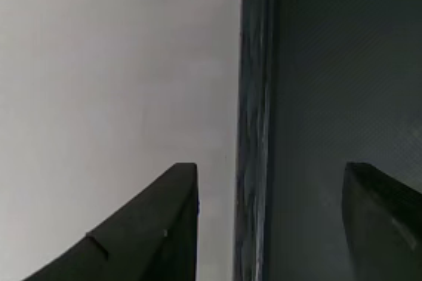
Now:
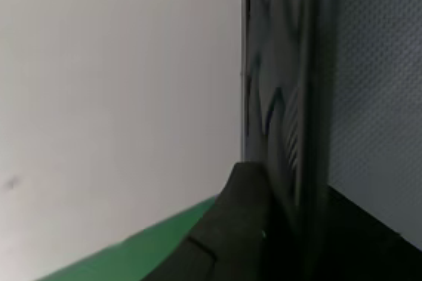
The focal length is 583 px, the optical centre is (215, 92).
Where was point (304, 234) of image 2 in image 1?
on the gripper
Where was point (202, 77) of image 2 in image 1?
out of view
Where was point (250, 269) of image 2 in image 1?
on the gripper
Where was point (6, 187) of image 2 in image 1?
out of view
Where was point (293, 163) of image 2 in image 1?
on the gripper
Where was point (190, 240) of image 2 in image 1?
on the gripper
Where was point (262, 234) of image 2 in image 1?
on the gripper
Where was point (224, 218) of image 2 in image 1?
on the gripper
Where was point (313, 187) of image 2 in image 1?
on the gripper
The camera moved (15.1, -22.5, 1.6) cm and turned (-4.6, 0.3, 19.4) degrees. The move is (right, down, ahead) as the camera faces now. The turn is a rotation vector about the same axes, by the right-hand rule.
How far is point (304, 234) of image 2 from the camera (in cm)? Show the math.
Same point in image 1: it moves with the camera, so can't triangulate
Estimated depth ≈ 7.9 cm
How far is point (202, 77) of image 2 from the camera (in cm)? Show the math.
Same point in image 1: out of view, so can't triangulate
Estimated depth ≈ 16.9 cm
